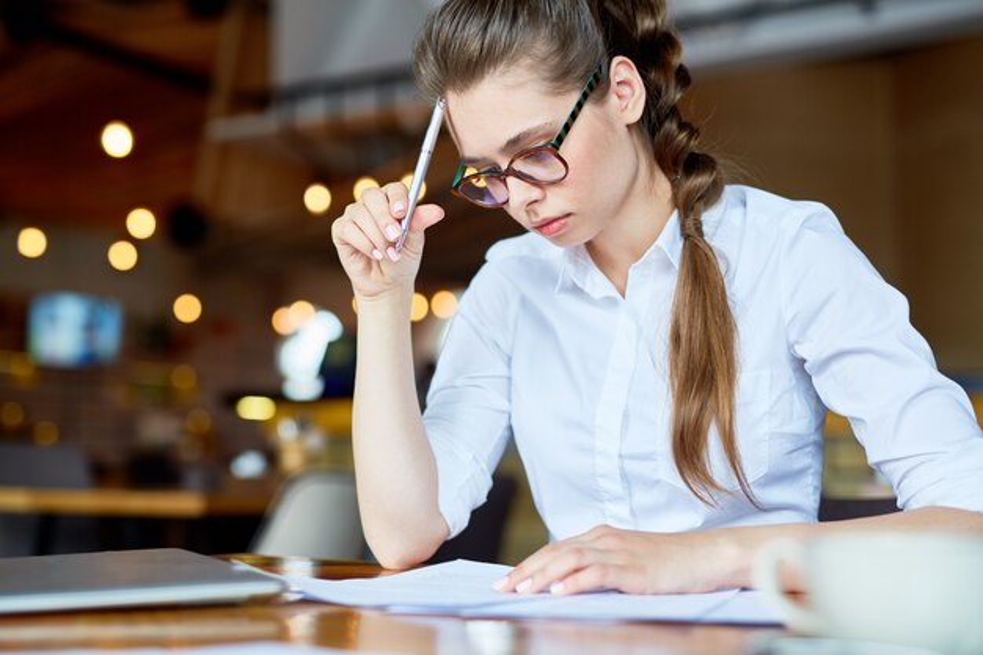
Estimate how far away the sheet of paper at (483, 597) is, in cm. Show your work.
Endpoints: (286, 581), (764, 597)
Physical size ~ 34.2 cm
Size in pixels = sqrt((764 - 286)**2 + (597 - 581)**2) = 478 px
Focal length ~ 1110 px
Distance = focal length * physical size / size in pixels = 1110 * 34.2 / 478 = 79.4 cm
